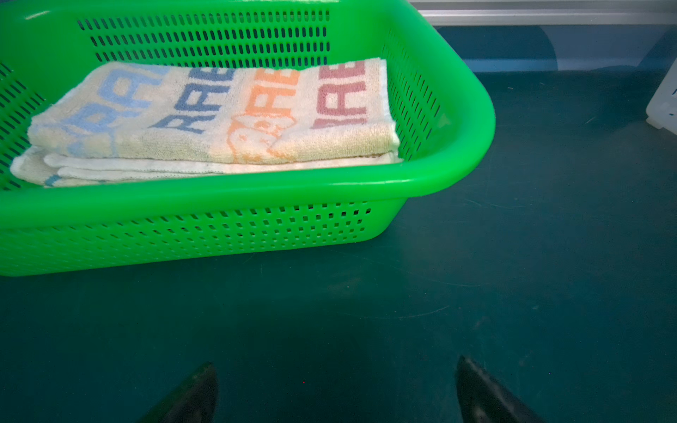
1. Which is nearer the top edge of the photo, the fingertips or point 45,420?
The fingertips
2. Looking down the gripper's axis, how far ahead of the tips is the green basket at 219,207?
0.037 metres
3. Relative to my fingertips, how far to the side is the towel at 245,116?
Left by 0.072 metres
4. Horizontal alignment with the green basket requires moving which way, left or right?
Left
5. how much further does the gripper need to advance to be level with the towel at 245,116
0.151 metres
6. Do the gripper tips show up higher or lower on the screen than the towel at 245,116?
Lower
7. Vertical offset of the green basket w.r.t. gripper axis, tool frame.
Up by 0.044 metres
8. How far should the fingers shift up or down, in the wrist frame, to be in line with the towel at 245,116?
Up by 0.071 metres
